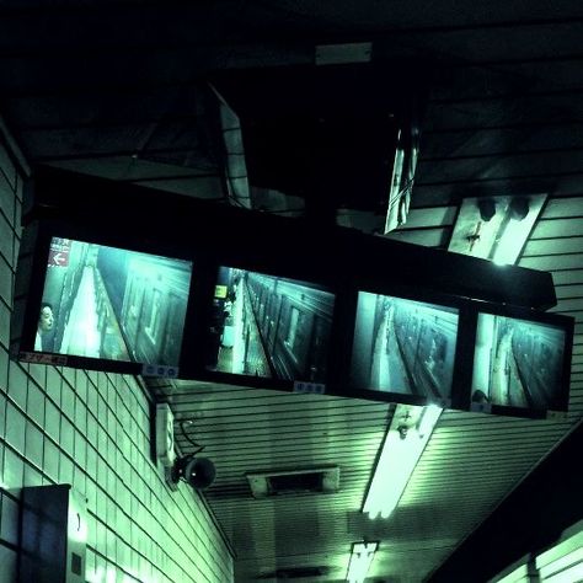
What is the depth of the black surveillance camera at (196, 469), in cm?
626.2
